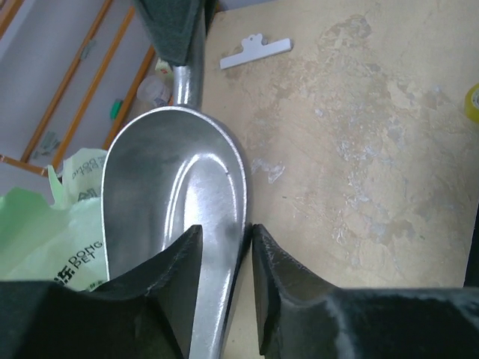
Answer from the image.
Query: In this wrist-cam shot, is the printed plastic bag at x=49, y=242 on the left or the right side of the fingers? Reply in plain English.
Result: Confirmed: left.
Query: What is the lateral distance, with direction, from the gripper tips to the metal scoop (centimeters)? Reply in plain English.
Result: About 3.0 centimeters to the left, I think.
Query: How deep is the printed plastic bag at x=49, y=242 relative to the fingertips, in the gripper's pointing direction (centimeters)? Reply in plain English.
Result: 4.5 centimeters forward.
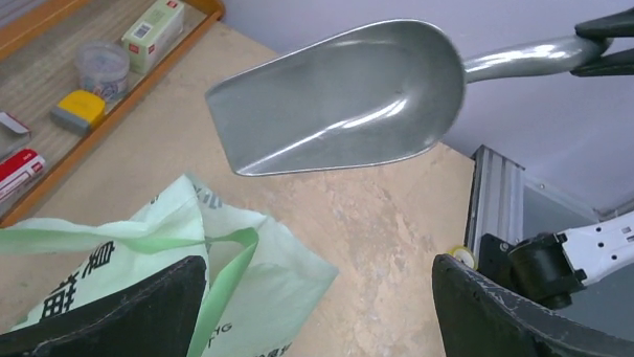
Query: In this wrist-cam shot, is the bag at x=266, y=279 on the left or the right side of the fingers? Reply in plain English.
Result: Confirmed: left.
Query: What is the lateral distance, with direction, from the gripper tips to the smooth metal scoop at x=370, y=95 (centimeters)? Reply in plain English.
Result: About 2.7 centimeters to the right, I think.
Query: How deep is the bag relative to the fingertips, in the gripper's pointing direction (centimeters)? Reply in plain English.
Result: 5.4 centimeters forward.
